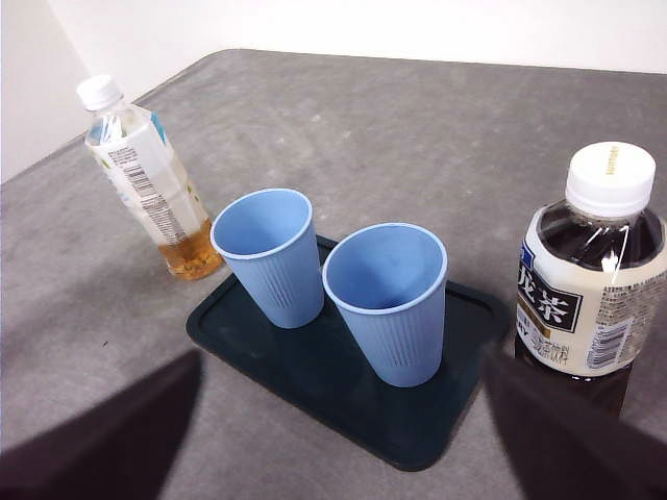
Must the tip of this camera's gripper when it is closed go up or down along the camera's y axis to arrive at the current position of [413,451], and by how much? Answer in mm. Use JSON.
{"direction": "down", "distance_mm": 109}

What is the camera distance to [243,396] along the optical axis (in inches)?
15.30

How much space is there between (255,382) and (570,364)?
25.3 centimetres

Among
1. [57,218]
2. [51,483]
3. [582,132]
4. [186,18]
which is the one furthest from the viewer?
[186,18]

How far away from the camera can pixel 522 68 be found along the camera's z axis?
673mm

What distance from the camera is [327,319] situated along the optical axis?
421mm

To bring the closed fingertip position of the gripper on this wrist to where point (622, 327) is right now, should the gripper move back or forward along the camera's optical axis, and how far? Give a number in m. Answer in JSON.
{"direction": "forward", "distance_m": 0.081}

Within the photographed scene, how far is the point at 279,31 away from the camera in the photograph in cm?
89.2

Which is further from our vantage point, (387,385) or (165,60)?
(165,60)

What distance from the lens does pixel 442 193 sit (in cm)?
51.8

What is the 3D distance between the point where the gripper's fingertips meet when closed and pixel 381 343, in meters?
0.19

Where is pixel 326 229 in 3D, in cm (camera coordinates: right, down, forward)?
(-1.7, -2.1, 51.6)

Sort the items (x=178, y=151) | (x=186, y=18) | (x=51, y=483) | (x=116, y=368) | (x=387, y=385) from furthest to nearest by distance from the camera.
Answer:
1. (x=186, y=18)
2. (x=178, y=151)
3. (x=116, y=368)
4. (x=387, y=385)
5. (x=51, y=483)

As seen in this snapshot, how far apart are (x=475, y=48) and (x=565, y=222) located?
0.58 metres

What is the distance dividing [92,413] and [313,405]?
0.29 m

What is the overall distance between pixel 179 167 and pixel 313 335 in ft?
0.65

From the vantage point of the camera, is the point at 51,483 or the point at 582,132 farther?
the point at 582,132

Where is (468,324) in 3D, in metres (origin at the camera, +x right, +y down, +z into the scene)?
(0.104, 0.063, 0.387)

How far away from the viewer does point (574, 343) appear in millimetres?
218

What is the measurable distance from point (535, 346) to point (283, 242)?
230mm

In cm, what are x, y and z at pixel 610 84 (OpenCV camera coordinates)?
(33.8, -20.6, 59.4)

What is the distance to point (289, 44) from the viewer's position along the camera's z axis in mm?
901

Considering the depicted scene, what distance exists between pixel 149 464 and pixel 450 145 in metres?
0.54

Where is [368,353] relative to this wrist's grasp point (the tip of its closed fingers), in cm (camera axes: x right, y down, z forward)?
(1.8, 4.6, 21.1)

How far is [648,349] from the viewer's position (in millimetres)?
343

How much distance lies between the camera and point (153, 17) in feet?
3.47

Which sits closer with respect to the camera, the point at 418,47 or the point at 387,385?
the point at 387,385
